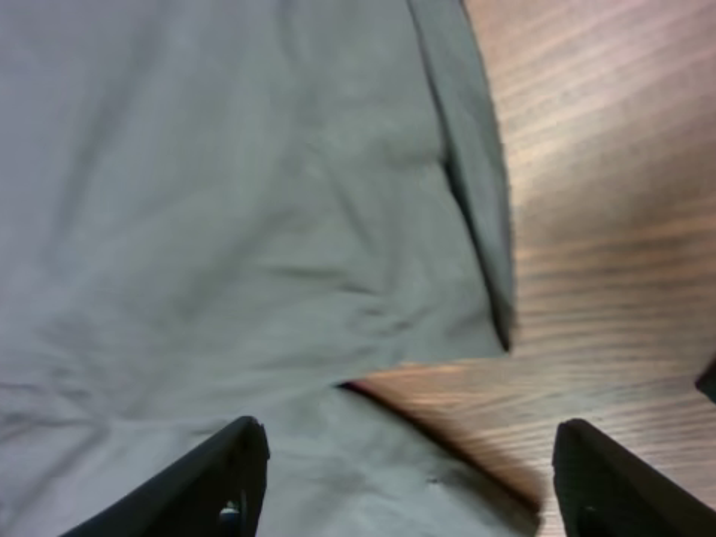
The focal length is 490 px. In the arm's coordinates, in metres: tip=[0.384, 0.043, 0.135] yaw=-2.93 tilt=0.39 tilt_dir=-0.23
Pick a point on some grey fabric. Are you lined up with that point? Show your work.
Grey fabric: at (223, 209)
Spot straight below the gripper: (518, 264)
Offset right in the image ≈ -0.175 m
Offset up in the image ≈ 0.016 m
Image right, in the arm's axes = (cos(yaw), sin(yaw)) = (cos(-2.93), sin(-2.93)) = (-0.978, -0.210)
Image up, in the arm's axes = (-sin(yaw), cos(yaw)) = (0.210, -0.978)
Move = offset right · image right + offset up · image up = -0.175 · (-0.978, -0.210) + 0.016 · (0.210, -0.978) = (0.175, 0.021) m
Target = tip + move = (0.384, 0.043) + (0.175, 0.021) = (0.559, 0.064) m
Distance to move = √(0.175² + 0.021²) = 0.176 m
Lined up (within 0.02 m)? 0.176 ≥ 0.02, so no
